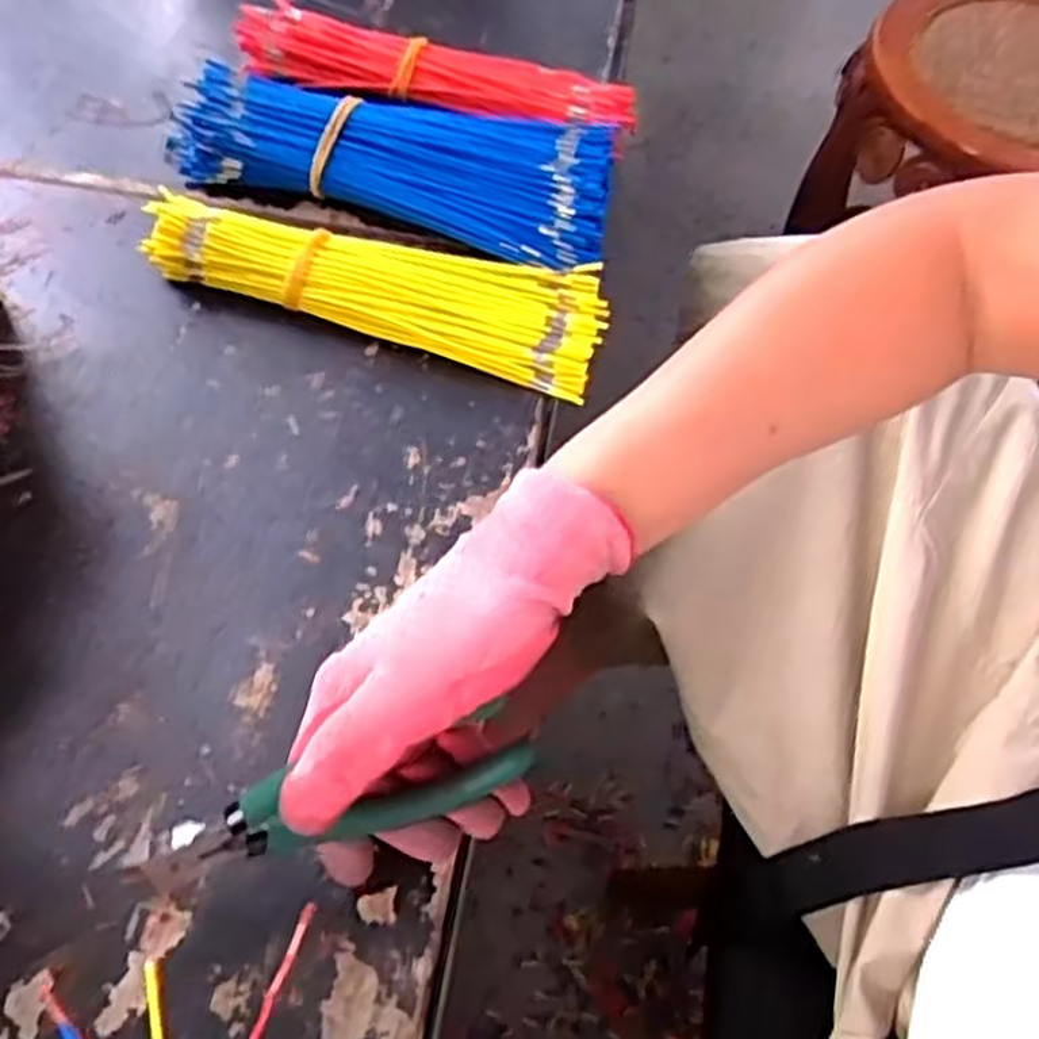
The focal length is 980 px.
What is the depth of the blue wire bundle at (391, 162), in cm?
55.8
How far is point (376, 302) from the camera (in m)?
0.50
